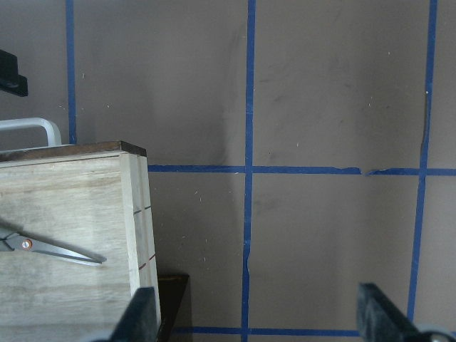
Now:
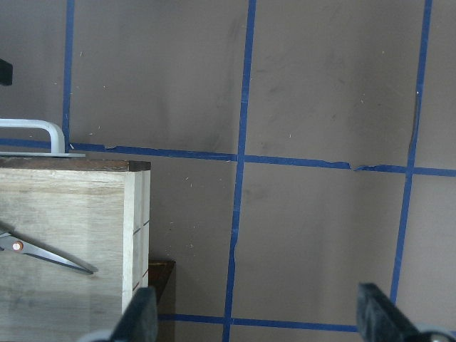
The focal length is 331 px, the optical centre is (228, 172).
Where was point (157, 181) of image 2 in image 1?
[167, 197]
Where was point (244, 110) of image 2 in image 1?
[250, 121]
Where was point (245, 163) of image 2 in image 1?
[253, 174]
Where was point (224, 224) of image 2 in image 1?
[236, 235]
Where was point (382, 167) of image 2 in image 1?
[393, 170]
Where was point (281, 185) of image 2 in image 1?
[291, 194]
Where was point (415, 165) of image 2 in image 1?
[428, 166]
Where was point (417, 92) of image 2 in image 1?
[426, 91]
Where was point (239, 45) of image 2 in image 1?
[240, 56]
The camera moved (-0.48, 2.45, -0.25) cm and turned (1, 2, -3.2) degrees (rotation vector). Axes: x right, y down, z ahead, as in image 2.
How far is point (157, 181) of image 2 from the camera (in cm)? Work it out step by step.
Match in image 1: (167, 197)
Lens distortion: small
With the camera's turn undone = (167, 197) rotated by (-1, -2, 3.2) degrees = (153, 199)
Disparity in y = 199 - 181 = 18 px
Pixels from centre = 199 - 172 = 27 px
Depth = (focal length * move down - pixels from centre * move ahead) / disparity = (331 * 2.45 - 27 * (-0.25)) / 18 = (810.95 - (-6.75)) / 18 = 817.7 / 18 = 45.4 cm
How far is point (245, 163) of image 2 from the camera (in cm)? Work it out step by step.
Match in image 1: (253, 174)
Lens distortion: small
With the camera's turn undone = (253, 174) rotated by (-1, -2, 3.2) degrees = (241, 181)
Disparity in y = 181 - 163 = 18 px
Pixels from centre = 181 - 172 = 9 px
Depth = (focal length * move down - pixels from centre * move ahead) / disparity = (331 * 2.45 - 9 * (-0.25)) / 18 = (810.95 - (-2.25)) / 18 = 813.2 / 18 = 45.2 cm
